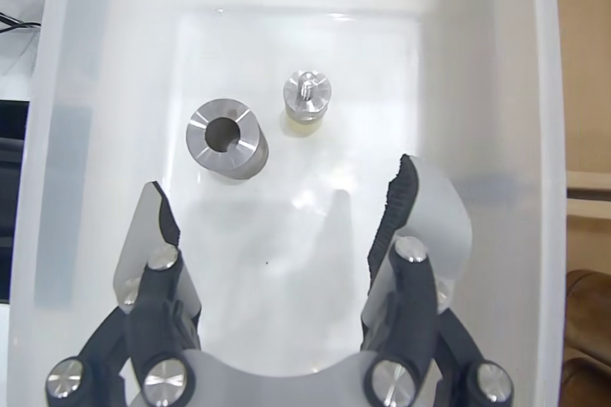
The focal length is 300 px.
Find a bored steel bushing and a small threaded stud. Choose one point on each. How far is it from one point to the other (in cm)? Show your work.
Bored steel bushing: at (226, 139), depth: about 16.2 cm
Small threaded stud: at (307, 98), depth: about 15.5 cm
Gap across the image: about 4.8 cm
Depth gap = 16.2 - 15.5 = 0.7 cm
Distance = sqrt(gap across the image^2 + depth gap^2) = sqrt(4.8^2 + 0.7^2) = 4.9 cm
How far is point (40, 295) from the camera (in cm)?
12.1
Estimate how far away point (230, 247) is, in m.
0.200
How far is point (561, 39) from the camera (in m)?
0.201
